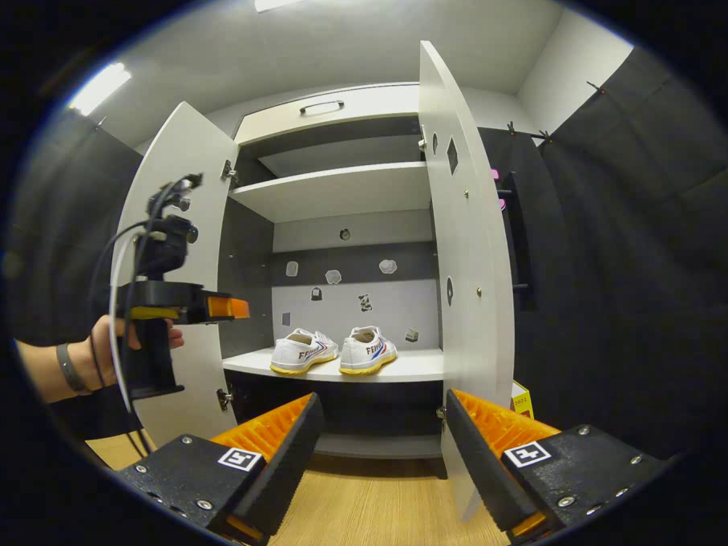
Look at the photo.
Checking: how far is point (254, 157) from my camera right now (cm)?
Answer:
64.9
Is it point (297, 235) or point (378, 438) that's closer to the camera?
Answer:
point (378, 438)
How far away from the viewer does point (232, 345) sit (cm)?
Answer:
54.5
